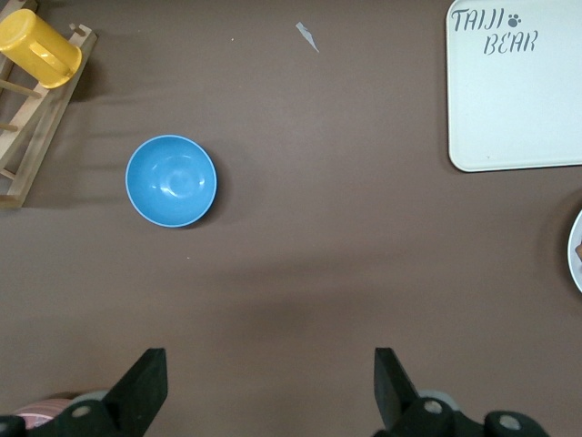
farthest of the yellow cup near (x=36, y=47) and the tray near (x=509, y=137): The tray
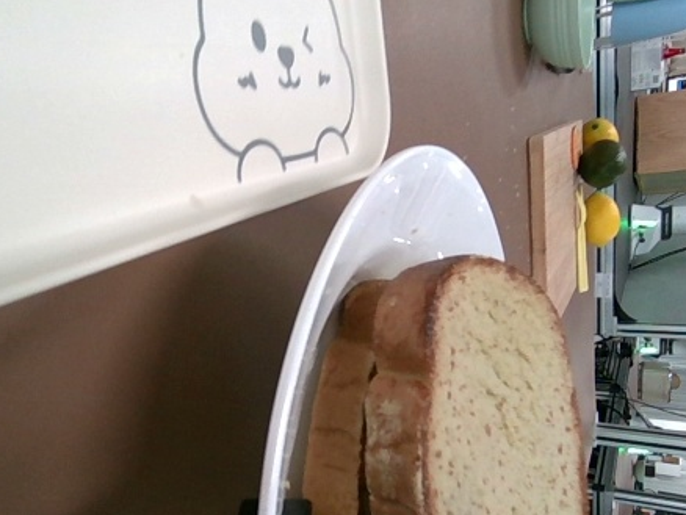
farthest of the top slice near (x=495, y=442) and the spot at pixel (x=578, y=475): The spot at pixel (x=578, y=475)
